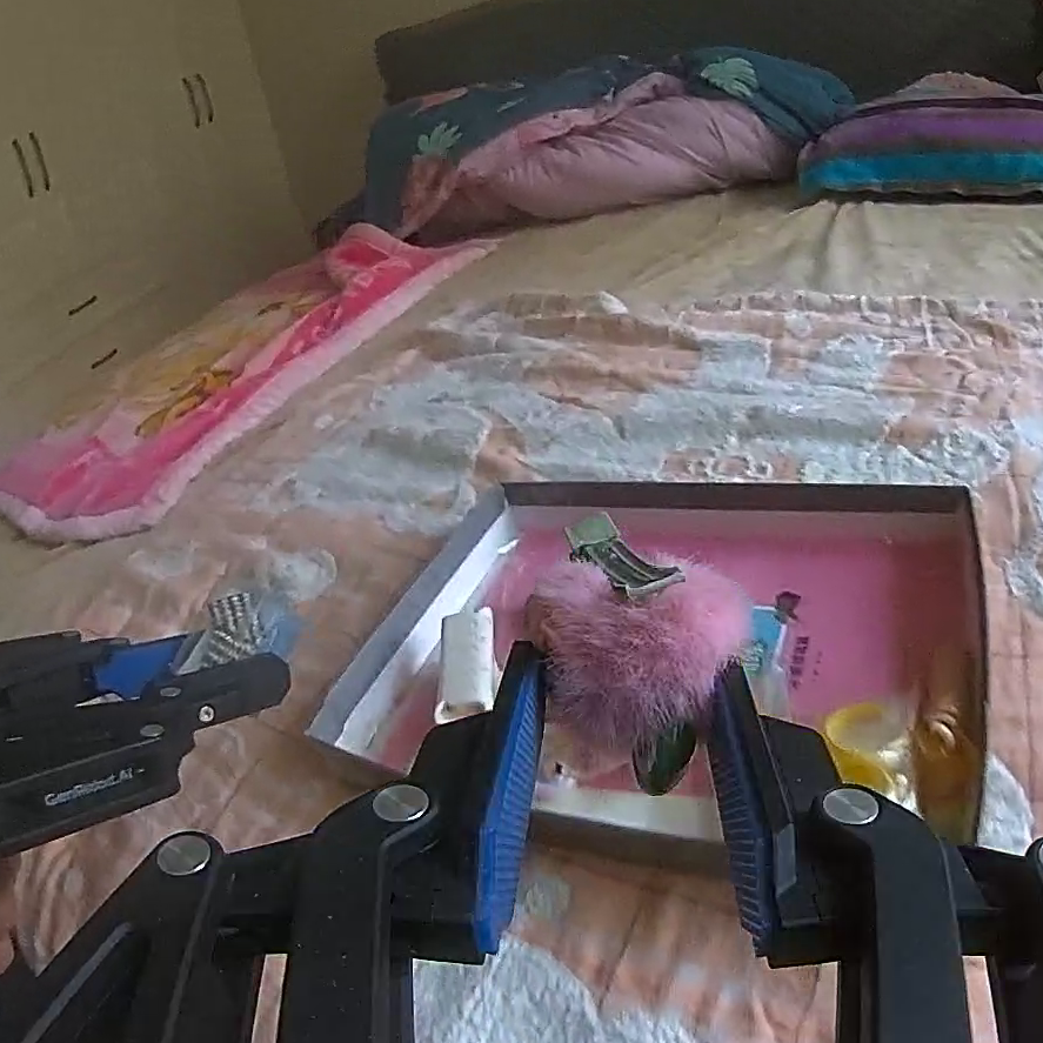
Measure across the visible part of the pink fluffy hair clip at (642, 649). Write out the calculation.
Real size ≈ 3.3 cm
Edge pixels: (550, 676), (749, 618)
Apparent size = √((749 - 550)² + (676 - 618)²) = 207 px
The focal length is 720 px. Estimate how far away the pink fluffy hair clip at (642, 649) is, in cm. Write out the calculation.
Depth = focal length × real size / apparent size = 720 × 3.3 / 207 = 11.5 cm
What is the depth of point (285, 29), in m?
2.248
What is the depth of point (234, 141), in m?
2.358
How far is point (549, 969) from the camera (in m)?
0.240
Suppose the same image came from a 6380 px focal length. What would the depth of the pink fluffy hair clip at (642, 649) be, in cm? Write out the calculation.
Depth = focal length × real size / apparent size = 6380 × 3.3 / 207 = 101.7 cm
